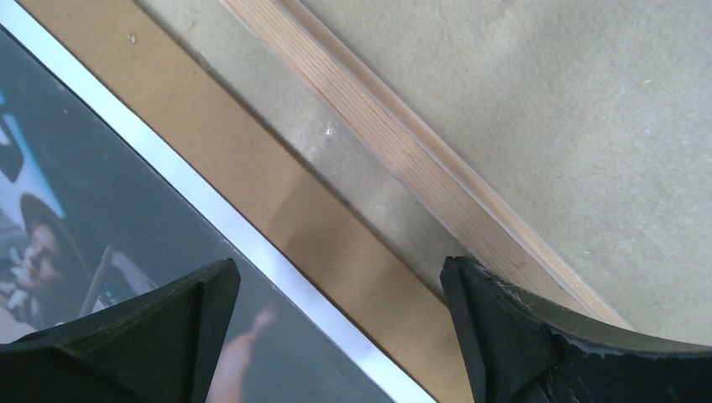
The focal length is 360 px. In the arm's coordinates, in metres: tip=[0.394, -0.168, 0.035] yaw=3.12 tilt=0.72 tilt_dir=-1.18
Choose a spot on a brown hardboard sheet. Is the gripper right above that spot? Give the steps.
Brown hardboard sheet: at (159, 81)
Spot straight below the gripper: (354, 255)
Gap right in the picture ≈ -0.097 m
Gap up in the picture ≈ 0.078 m
Picture right, in the arm's axes = (cos(yaw), sin(yaw)) = (cos(3.12), sin(3.12)) = (-1.000, 0.022)
Picture up, in the arm's axes = (-sin(yaw), cos(yaw)) = (-0.022, -1.000)
Move = gap right * picture right + gap up * picture up = -0.097 * (-1.000, 0.022) + 0.078 * (-0.022, -1.000) = (0.095, -0.080) m
New position = tip + move = (0.394, -0.168) + (0.095, -0.080) = (0.489, -0.248) m
Distance to move = sqrt(0.095^2 + (-0.080)^2) = 0.124 m
Lined up (within 0.02 m)? 0.124 >= 0.02, so no
